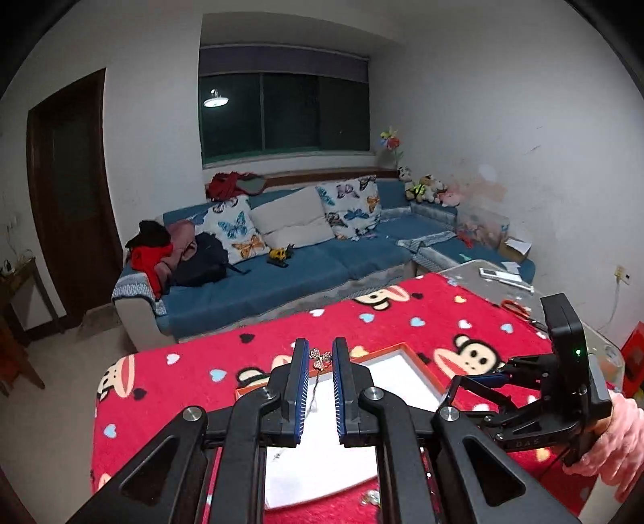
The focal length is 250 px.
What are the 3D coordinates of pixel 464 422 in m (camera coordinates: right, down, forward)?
(0.044, 0.044, 0.058)

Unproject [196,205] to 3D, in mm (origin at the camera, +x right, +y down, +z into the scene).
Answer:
(-971, -573, 1658)

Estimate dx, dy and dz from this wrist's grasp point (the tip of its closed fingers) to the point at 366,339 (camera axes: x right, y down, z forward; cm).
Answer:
(9.4, 9.4, 39.1)

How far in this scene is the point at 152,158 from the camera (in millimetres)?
1319

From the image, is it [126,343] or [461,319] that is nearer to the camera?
[461,319]

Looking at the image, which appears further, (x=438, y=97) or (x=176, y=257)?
(x=438, y=97)

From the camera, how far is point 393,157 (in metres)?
2.554

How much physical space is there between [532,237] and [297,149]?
249.7 cm

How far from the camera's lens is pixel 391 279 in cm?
164.4

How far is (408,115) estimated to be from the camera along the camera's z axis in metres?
2.164

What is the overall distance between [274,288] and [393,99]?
2.571 m

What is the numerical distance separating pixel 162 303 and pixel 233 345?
0.931 m

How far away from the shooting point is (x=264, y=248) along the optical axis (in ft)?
5.603

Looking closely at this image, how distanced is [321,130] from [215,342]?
271.9 centimetres

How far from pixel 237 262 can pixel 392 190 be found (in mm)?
1662

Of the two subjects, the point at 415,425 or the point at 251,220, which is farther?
the point at 251,220

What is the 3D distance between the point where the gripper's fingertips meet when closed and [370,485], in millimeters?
286

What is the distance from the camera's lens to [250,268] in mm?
1529

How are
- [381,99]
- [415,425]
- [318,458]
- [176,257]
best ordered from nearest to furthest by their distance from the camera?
[415,425], [318,458], [176,257], [381,99]

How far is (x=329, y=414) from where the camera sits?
364mm

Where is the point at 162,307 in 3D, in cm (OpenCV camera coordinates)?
(-85.4, 14.4, 111.6)

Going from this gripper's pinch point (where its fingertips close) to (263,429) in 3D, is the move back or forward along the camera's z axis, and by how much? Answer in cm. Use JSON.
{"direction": "back", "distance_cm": 6.6}

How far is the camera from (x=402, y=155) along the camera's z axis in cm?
242.6

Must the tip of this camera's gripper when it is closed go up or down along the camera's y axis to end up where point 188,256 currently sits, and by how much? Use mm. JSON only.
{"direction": "up", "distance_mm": 184}

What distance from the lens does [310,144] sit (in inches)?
99.14

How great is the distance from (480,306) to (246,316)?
105.4cm

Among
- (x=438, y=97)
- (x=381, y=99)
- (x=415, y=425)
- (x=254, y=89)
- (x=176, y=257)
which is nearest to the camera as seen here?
(x=415, y=425)
